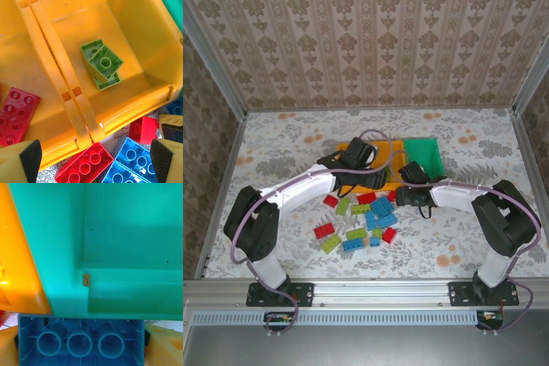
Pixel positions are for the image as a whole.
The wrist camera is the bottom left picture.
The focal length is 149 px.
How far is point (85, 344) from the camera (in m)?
0.08
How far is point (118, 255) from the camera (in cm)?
9.4
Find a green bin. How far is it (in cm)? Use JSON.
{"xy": [140, 228], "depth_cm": 9.3}
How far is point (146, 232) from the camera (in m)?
0.09
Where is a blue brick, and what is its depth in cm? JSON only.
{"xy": [81, 329], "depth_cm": 7.6}
